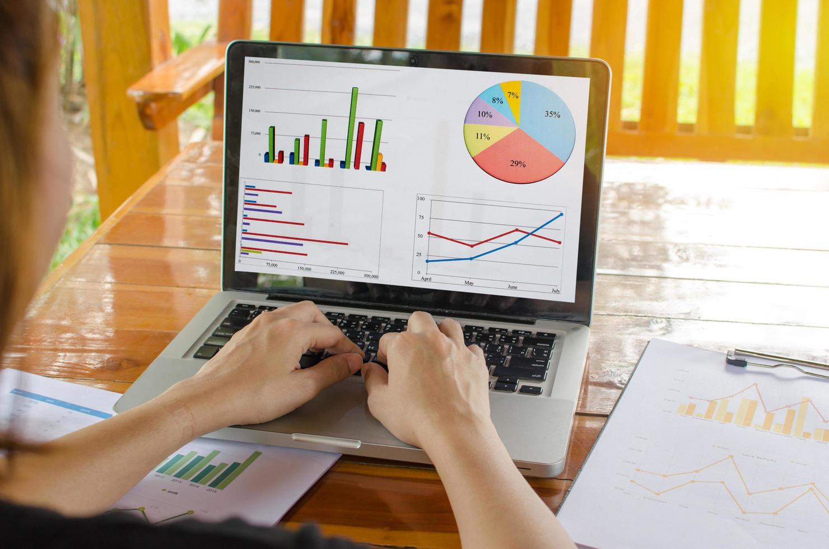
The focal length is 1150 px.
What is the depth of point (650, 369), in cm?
90.0
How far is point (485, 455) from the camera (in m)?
0.756
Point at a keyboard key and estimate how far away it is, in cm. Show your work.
Pixel: (520, 372)
Opposite edges: (492, 370), (546, 376)
Size in pixels = √((546 − 492)² + (376 − 370)²) = 54 px
Physical size ≈ 4.2 cm
Depth = focal length × physical size ÷ size in pixels = 1150 × 4.2 ÷ 54 = 89.4 cm
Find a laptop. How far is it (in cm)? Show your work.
Pixel: (409, 227)
Opposite edges: (224, 217), (595, 237)
Size in pixels = √((595 − 224)² + (237 − 217)²) = 372 px
Physical size ≈ 31.3 cm
Depth = focal length × physical size ÷ size in pixels = 1150 × 31.3 ÷ 372 = 96.8 cm
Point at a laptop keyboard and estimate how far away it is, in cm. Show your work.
Pixel: (367, 333)
Opposite edges: (218, 326), (549, 358)
Size in pixels = √((549 − 218)² + (358 − 326)²) = 333 px
Physical size ≈ 26.8 cm
Depth = focal length × physical size ÷ size in pixels = 1150 × 26.8 ÷ 333 = 92.6 cm
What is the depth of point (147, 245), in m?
1.171
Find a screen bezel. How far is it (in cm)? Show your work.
Pixel: (414, 293)
Opposite edges: (224, 153), (596, 206)
Size in pixels = √((596 − 224)² + (206 − 153)²) = 376 px
Physical size ≈ 31.7 cm
Depth = focal length × physical size ÷ size in pixels = 1150 × 31.7 ÷ 376 = 97.0 cm
